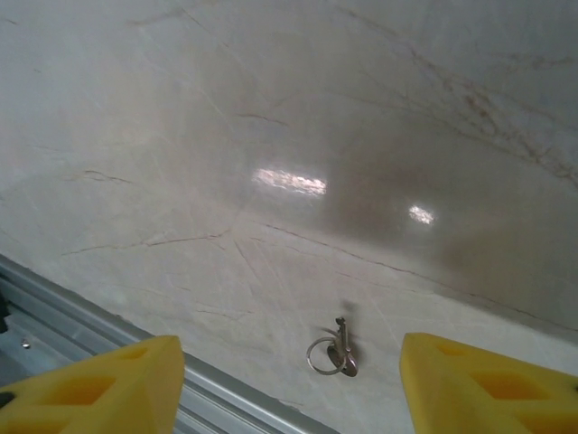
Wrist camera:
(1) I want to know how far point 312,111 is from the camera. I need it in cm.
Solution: 10.3 cm
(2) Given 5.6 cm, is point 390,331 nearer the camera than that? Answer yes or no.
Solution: no
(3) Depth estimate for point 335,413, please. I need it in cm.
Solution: 15.4 cm
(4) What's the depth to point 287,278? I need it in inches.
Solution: 5.3 in
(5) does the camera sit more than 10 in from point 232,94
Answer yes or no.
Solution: no
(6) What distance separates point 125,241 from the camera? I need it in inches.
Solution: 7.0 in
